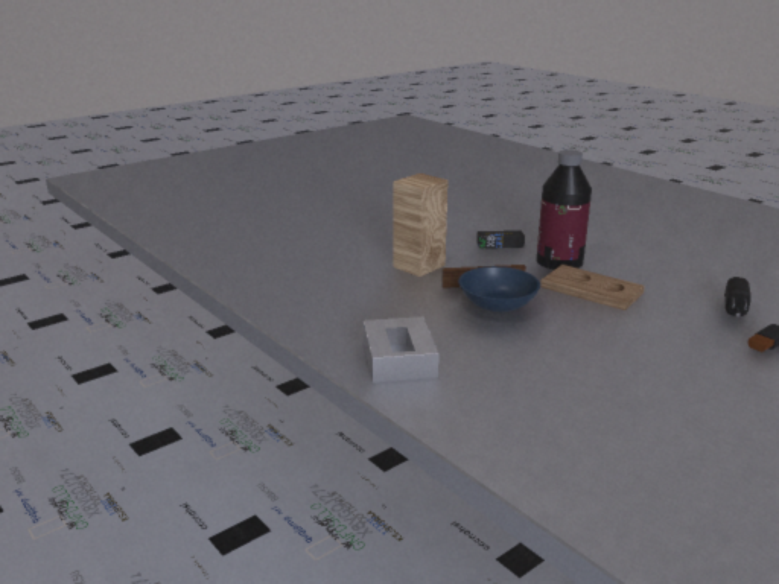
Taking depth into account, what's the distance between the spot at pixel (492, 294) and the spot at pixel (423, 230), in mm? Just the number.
121
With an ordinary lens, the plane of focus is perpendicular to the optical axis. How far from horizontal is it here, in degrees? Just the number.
65
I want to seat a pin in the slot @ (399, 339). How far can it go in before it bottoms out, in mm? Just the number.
21
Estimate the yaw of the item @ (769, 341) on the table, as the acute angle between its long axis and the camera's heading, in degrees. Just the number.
51
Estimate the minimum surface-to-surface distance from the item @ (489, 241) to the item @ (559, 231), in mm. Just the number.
34
